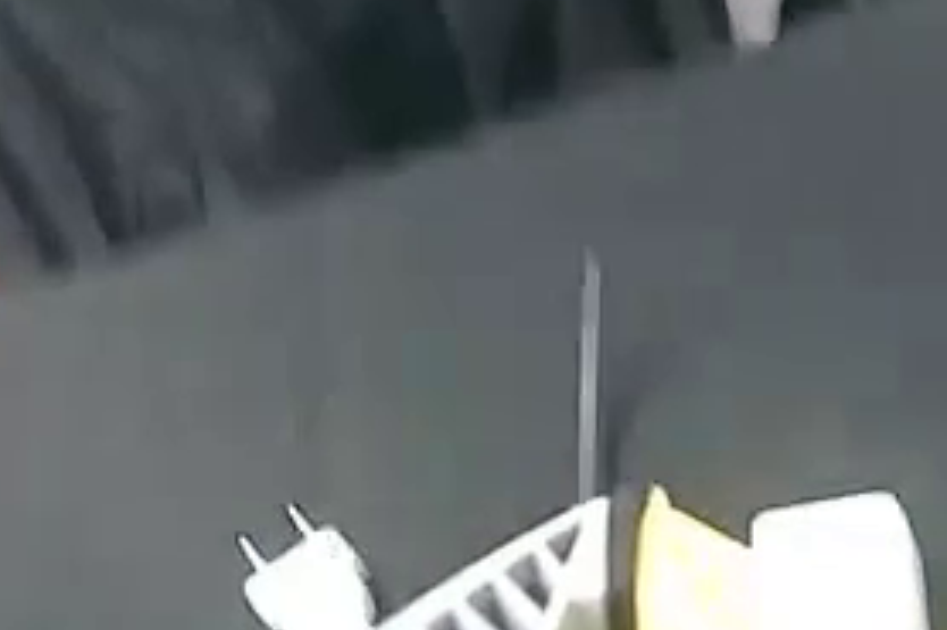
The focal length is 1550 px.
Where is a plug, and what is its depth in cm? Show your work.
Position in the image: (308, 590)
Endpoints: (259, 615), (356, 557)
Apparent size = sqrt((356 - 259)^2 + (615 - 557)^2) = 113 px
Actual size: about 2.3 cm
Distance from the camera = focal length * actual size / apparent size = 1550 * 2.3 / 113 = 31.5 cm
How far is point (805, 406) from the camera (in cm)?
32.6
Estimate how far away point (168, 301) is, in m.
0.40
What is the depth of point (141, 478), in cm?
35.8
